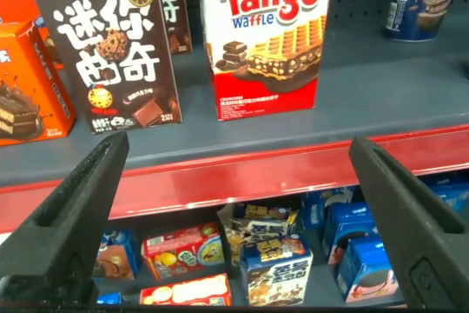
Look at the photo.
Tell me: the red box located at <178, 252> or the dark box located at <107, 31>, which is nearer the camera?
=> The dark box is closer.
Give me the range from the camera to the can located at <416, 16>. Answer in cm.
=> Approximately 38.3 centimetres.
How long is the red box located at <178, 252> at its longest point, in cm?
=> My estimate is 15.1 centimetres.
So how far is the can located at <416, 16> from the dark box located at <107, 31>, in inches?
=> approx 15.9 inches
